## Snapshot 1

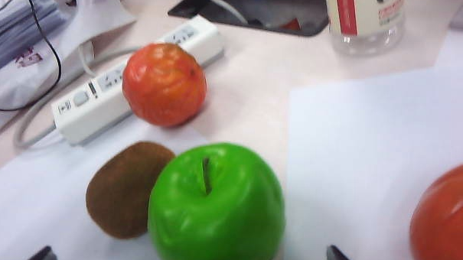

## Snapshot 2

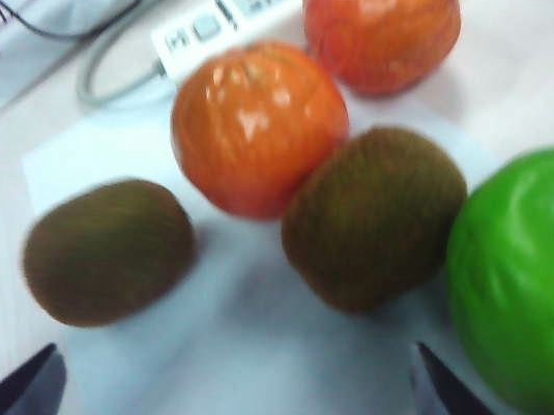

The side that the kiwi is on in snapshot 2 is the right.
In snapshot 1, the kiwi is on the left.
